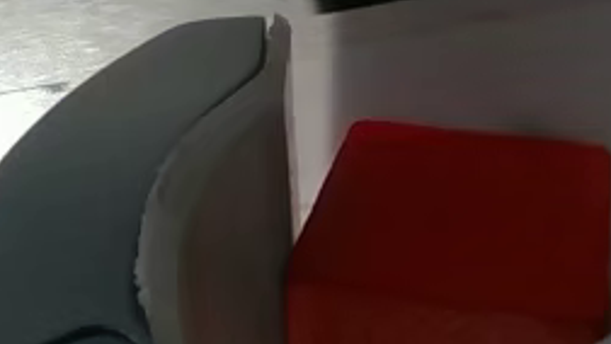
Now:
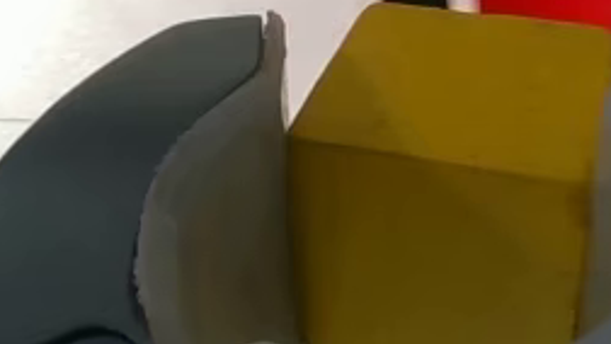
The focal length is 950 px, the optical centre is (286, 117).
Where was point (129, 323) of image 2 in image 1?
on the gripper
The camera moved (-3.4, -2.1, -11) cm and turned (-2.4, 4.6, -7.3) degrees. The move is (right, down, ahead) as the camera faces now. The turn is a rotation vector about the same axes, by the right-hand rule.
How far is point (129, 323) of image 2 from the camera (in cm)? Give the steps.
Match in image 1: it moves with the camera, so can't triangulate
Estimated depth: about 7.4 cm
